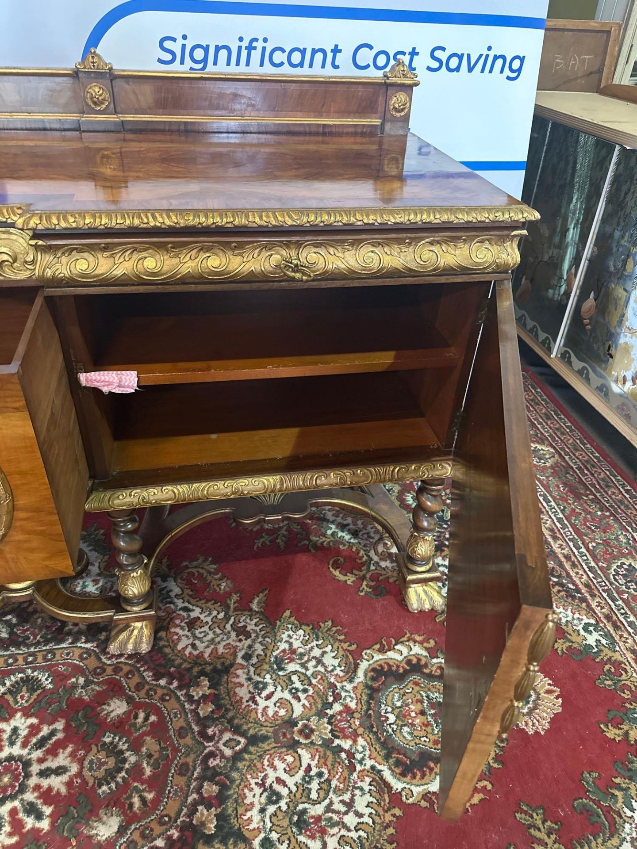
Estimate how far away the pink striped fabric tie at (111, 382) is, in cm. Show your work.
Endpoints: (78, 382), (138, 380)
Actual size ~ 8.6 cm
Apparent size = sqrt((138 - 78)**2 + (382 - 380)**2) = 60 px
Focal length ~ 570 px
Distance from the camera = focal length * actual size / apparent size = 570 * 8.6 / 60 = 81.7 cm
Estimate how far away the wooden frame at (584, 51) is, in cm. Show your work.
Endpoints: (541, 55), (617, 55)
Actual size ~ 27.9 cm
Apparent size = 617 - 541 = 76 px
Distance from the camera = focal length * actual size / apparent size = 570 * 27.9 / 76 = 209.2 cm
